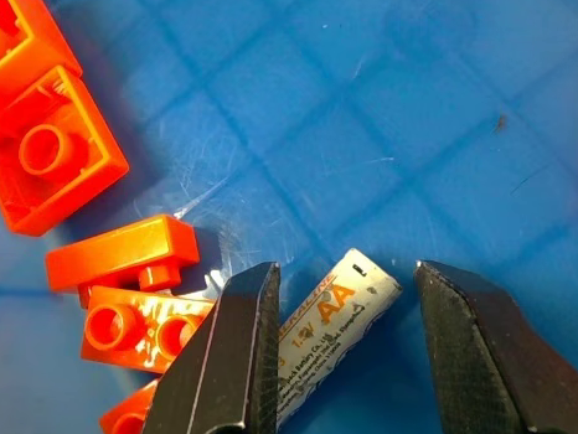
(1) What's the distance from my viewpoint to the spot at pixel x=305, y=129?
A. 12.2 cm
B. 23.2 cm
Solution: A
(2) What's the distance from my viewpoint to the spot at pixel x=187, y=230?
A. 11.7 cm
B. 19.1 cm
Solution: A
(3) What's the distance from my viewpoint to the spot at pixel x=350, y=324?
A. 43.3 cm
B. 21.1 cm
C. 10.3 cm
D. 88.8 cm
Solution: C
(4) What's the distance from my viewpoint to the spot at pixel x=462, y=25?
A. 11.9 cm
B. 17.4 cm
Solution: A
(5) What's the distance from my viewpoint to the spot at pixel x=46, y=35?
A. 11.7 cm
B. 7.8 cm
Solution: A
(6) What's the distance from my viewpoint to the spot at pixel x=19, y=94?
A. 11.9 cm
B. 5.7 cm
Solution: A
